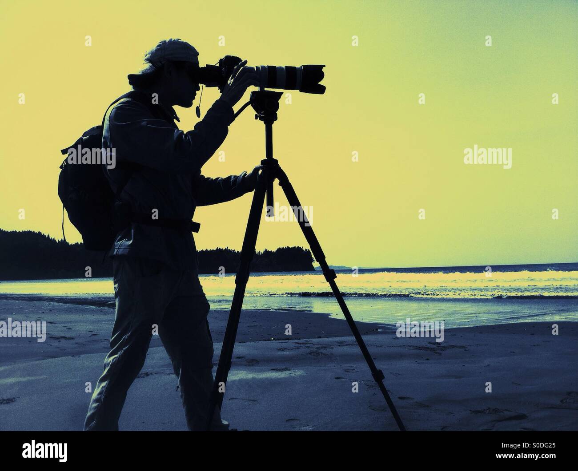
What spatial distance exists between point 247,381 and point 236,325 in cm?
172

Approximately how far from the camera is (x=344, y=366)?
13.5 ft

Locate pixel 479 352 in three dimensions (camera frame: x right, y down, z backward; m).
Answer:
(2.05, 1.26, -4.72)

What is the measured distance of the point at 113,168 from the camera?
1.93 meters

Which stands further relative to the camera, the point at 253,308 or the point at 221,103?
the point at 253,308

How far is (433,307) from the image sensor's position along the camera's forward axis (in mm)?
10148

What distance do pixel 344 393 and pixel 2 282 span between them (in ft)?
139

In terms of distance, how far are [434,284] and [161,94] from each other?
20416 millimetres

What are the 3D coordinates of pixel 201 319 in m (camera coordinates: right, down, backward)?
(-0.43, 0.41, -2.16)

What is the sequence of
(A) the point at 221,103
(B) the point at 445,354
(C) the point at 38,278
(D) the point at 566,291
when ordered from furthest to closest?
1. (C) the point at 38,278
2. (D) the point at 566,291
3. (B) the point at 445,354
4. (A) the point at 221,103

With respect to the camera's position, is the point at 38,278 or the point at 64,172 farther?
the point at 38,278

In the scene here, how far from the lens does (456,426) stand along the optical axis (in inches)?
103

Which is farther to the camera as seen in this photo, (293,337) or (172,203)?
(293,337)

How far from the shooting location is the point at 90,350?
16.7 ft

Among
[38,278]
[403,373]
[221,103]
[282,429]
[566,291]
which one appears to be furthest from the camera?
[38,278]

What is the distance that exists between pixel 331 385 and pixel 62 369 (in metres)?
2.53

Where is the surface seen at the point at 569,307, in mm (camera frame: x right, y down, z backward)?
(6153, 1588, -9594)

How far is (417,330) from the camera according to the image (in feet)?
20.8

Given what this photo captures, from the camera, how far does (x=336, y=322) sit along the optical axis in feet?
25.5

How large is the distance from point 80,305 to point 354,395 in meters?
10.3

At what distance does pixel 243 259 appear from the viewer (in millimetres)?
2146

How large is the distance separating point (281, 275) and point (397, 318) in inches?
1438

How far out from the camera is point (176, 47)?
2.08m
